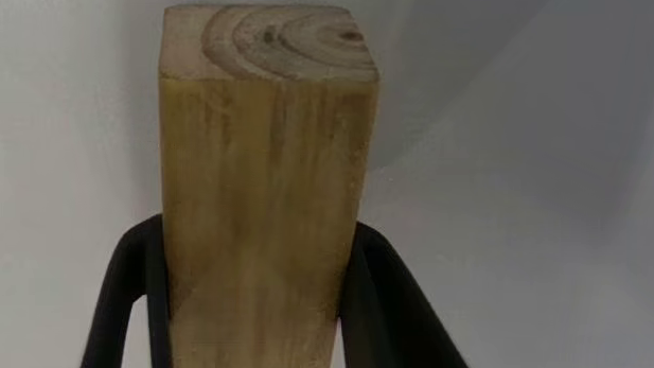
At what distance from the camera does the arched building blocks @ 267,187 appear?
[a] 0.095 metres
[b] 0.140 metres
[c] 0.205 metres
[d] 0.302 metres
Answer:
[a]
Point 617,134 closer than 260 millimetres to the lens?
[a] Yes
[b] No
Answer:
[a]
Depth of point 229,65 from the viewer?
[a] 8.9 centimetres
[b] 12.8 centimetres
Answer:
[a]
